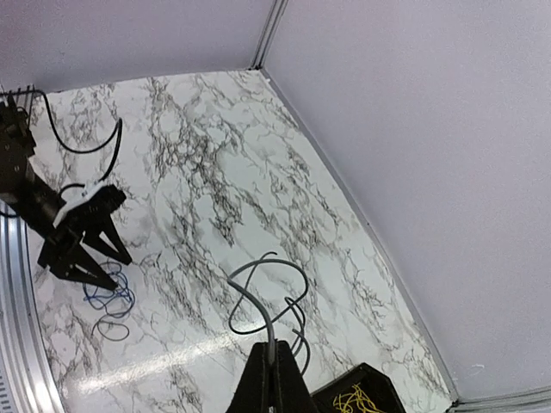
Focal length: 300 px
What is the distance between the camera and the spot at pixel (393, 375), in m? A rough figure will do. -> Around 0.50 metres.
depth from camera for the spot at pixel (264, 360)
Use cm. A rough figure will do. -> Approximately 8 centimetres.
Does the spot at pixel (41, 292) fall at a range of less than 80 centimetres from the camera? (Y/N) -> Y
